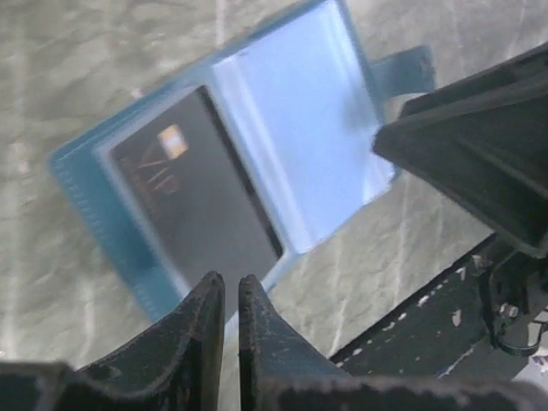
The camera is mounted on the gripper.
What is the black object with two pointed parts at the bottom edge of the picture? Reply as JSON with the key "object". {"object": "gripper fingers"}
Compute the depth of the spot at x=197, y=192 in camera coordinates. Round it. About 8 inches.
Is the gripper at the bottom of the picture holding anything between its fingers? no, nothing held
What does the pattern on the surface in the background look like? mottled grey with pale streaks
